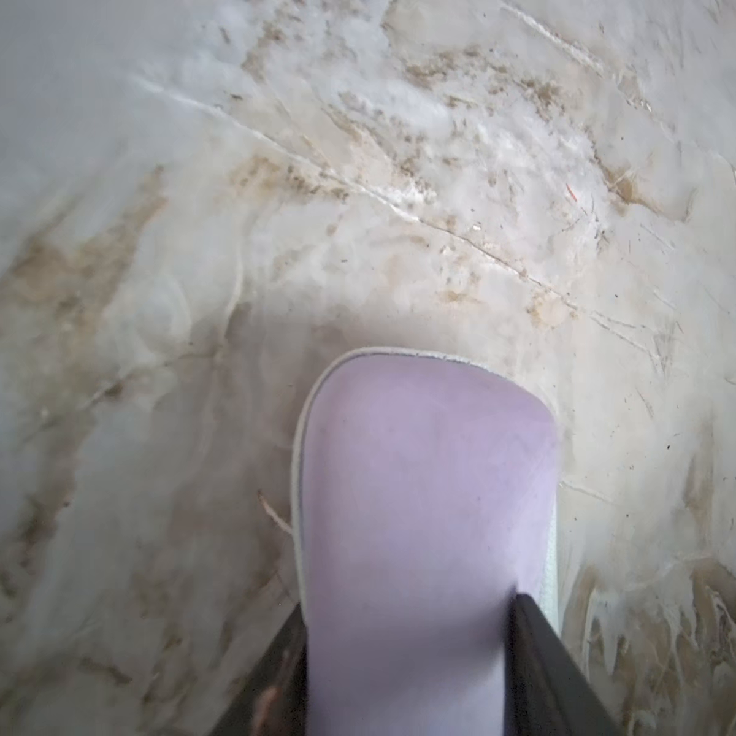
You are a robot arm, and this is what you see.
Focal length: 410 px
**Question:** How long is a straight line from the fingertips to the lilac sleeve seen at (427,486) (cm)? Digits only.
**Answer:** 3

